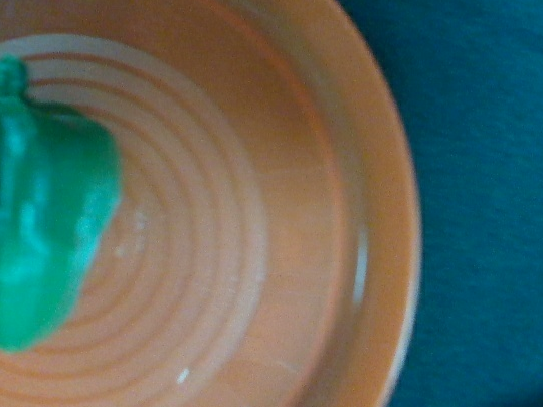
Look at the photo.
the surface at x=396, y=280 depth estimate (mm): 149
the surface at x=112, y=285 depth estimate (mm): 166
line length the surface at x=498, y=268 to the surface at x=112, y=285 (mm): 104
3D distance between the surface at x=390, y=364 and the surface at x=491, y=23 (mm): 93
camera depth of the surface at x=524, y=136 (mm): 165
the surface at x=491, y=23 depth (from camera) (mm): 164
the surface at x=396, y=280 ↔ the surface at x=391, y=52 distance (mm): 61
